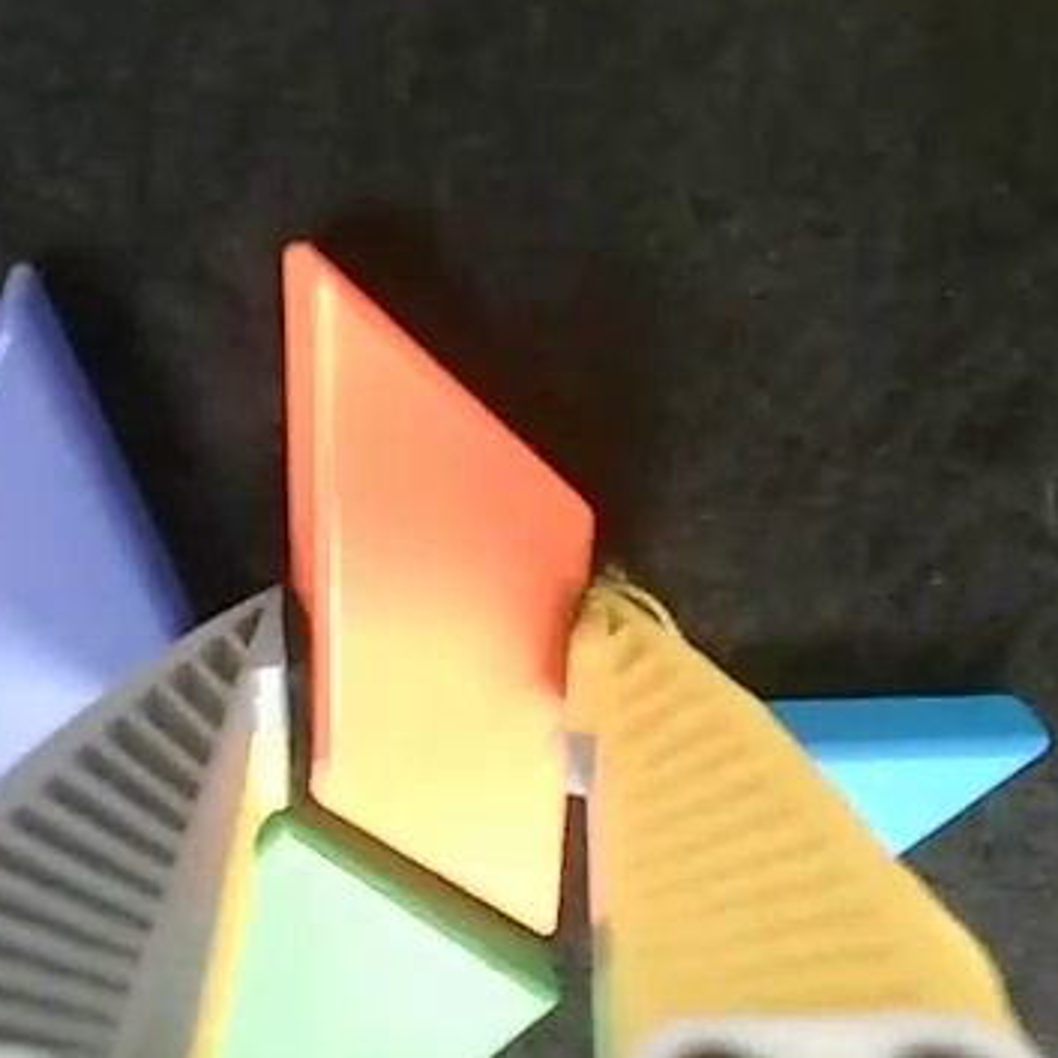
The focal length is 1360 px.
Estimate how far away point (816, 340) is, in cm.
11.1
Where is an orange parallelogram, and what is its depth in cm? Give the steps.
Position in the image: (442, 546)
Endpoints: (297, 590), (585, 583)
Span in pixels = √((585 − 297)² + (590 − 583)²) = 288 px
Real span ≈ 2.5 cm
Distance = focal length × real span / span in pixels = 1360 × 2.5 / 288 = 11.8 cm
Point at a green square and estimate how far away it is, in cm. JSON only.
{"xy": [382, 990], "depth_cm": 12.9}
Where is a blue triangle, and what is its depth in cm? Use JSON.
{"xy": [28, 591], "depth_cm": 11.2}
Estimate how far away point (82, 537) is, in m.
0.110
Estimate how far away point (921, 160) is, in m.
0.106
